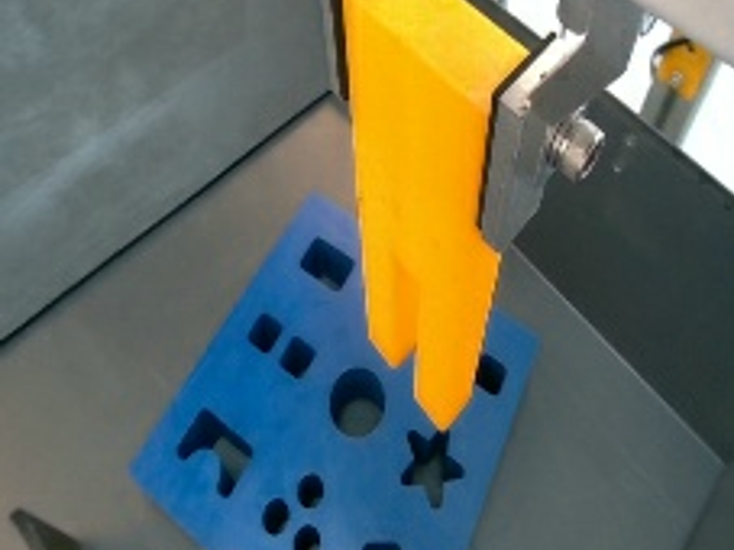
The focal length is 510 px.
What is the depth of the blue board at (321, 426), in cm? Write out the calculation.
Physical span ≈ 22.6 cm
Edge pixels: (207, 352), (473, 525)
Apparent span = √((473 − 207)² + (525 − 352)²) = 317 px
Distance = focal length × physical span ÷ apparent span = 510 × 22.6 ÷ 317 = 36.4 cm
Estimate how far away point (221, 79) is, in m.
0.537
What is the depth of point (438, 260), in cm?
16.3
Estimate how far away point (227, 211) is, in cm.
52.2
